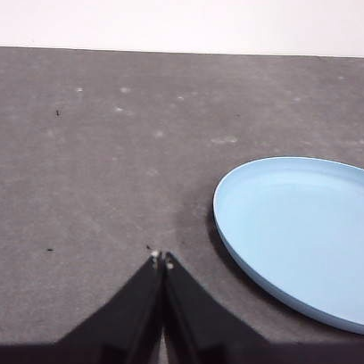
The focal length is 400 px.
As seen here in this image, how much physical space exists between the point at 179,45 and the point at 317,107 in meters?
0.30

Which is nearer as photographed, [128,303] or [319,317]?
[128,303]

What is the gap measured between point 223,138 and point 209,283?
9.38 inches

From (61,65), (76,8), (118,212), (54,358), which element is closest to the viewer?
(54,358)

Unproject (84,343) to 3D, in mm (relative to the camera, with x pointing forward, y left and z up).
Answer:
(77, 19, -31)

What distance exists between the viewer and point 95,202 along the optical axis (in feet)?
1.16

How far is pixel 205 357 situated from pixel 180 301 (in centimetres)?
2.9

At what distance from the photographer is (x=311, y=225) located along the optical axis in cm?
35.7

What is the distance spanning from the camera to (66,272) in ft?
0.92

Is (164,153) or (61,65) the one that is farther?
(61,65)

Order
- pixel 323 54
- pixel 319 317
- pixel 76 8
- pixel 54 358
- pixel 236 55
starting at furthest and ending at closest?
pixel 323 54 → pixel 236 55 → pixel 76 8 → pixel 319 317 → pixel 54 358

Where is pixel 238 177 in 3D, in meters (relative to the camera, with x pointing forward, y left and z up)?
(0.375, -0.052, 0.005)

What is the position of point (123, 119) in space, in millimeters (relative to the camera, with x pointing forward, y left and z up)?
(504, 73, 79)

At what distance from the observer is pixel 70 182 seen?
373 mm

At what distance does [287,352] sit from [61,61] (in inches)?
26.65

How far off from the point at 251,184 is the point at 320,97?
0.33 metres

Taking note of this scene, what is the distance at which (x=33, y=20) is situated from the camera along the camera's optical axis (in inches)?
27.13

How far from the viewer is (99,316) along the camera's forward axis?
0.290ft

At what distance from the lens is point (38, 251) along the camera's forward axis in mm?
294

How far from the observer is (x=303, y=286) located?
0.29 metres

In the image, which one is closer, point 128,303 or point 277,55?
point 128,303

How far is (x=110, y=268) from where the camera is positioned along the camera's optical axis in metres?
0.29

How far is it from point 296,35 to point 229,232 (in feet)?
2.05
